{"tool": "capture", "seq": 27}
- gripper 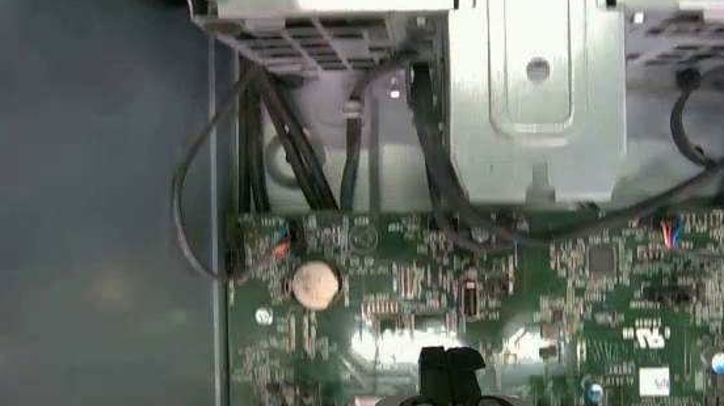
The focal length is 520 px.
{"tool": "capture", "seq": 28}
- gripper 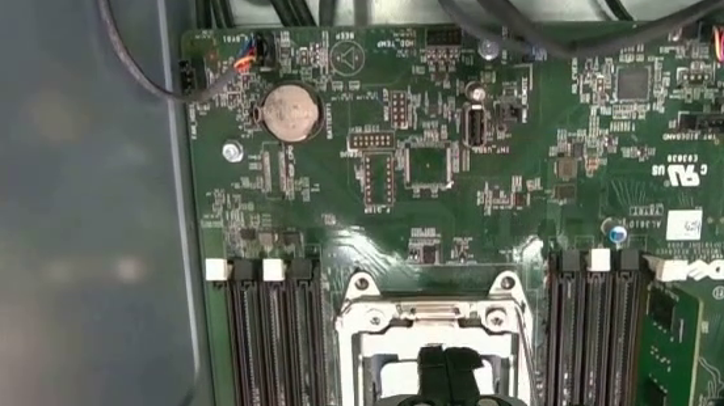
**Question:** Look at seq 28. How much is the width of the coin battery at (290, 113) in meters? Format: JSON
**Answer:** {"answer_m": 0.020}

